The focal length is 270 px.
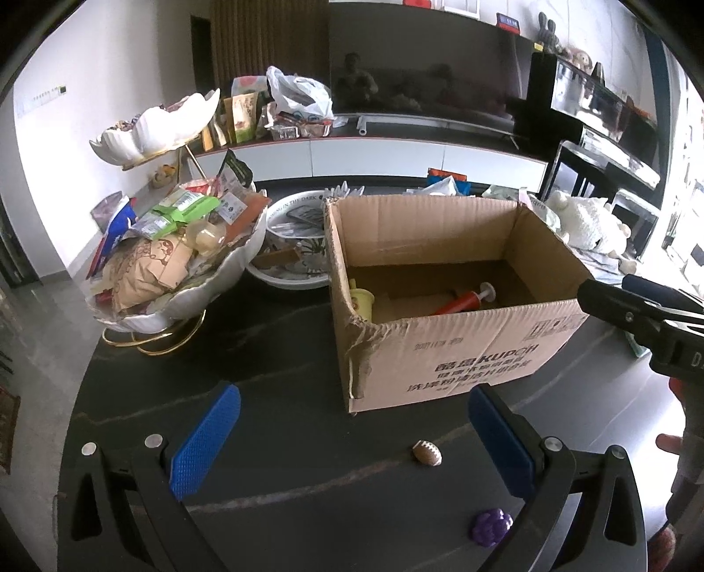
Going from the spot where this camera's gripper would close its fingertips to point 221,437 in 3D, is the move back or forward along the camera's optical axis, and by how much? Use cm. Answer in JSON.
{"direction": "back", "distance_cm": 4.7}

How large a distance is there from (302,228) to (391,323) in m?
0.27

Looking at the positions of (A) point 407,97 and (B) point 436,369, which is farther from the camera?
(A) point 407,97

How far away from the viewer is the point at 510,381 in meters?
0.28

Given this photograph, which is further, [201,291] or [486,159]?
[486,159]

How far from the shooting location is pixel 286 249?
34.4 cm

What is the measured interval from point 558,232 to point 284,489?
586mm

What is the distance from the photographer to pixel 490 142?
1.20 meters

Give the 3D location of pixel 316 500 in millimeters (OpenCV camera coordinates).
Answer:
(-33, 177, 201)

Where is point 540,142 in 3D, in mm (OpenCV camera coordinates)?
(1129, -986, 1120)

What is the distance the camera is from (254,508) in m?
0.19

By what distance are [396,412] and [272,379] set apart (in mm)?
139

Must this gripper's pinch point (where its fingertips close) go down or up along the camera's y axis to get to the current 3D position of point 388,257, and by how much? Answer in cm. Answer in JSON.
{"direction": "up", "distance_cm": 8.5}

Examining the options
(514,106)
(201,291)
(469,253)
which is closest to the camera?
(201,291)

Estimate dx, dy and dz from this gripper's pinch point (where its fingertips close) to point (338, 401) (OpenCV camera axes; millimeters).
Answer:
(-15, 64, 139)

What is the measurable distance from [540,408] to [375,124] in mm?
1522

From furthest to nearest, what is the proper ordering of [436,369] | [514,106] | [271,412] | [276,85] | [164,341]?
1. [514,106]
2. [276,85]
3. [164,341]
4. [271,412]
5. [436,369]

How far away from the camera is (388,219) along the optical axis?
9.93 inches

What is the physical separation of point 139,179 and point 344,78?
6.786 ft

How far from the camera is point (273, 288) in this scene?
1.242 feet

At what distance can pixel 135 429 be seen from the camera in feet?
0.74

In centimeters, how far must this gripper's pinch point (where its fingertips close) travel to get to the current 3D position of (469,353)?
10.2

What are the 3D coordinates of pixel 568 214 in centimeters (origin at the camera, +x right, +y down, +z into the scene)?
(41.7, -17.7, 38.1)

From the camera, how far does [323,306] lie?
35.5 cm

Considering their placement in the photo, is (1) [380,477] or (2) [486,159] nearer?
(1) [380,477]

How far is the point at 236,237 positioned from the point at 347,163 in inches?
43.40

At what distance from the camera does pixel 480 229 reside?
0.27 metres
